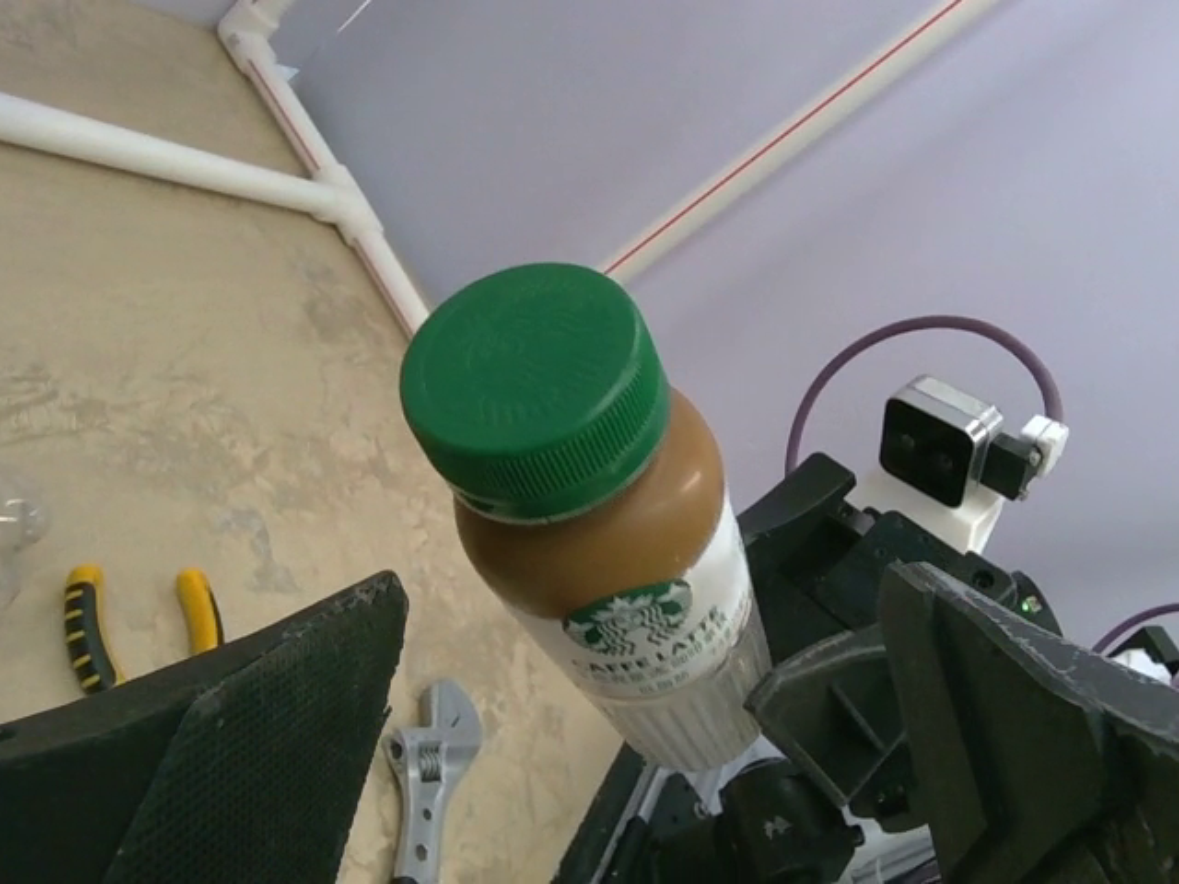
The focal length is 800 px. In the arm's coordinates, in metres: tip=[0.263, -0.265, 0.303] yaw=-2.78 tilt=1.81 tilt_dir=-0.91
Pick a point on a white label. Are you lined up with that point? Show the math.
White label: pixel (686, 632)
Where the gripper would land if lowered straight down: (656, 576)
Offset right in the image ≈ 0.014 m
Offset up in the image ≈ 0.001 m
Image right, in the arm's axes = (cos(yaw), sin(yaw)) = (cos(-2.78), sin(-2.78)) = (-0.935, -0.354)
Image up, in the arm's axes = (-sin(yaw), cos(yaw)) = (0.354, -0.935)
Move = offset right × image right + offset up × image up = 0.014 × (-0.935, -0.354) + 0.001 × (0.354, -0.935) = (-0.013, -0.006) m
Target = tip + move = (0.263, -0.265) + (-0.013, -0.006) = (0.250, -0.271) m
Length of the move = √((-0.013)² + (-0.006)²) = 0.014 m
Lined up (within 0.02 m)? 0.014 < 0.02, so yes
